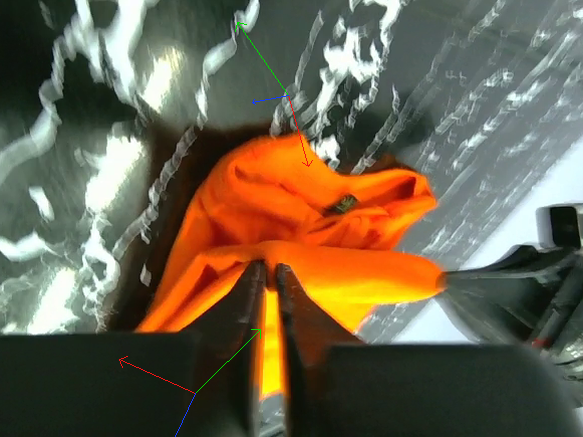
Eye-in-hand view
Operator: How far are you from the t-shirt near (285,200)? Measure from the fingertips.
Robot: 5.7 cm.
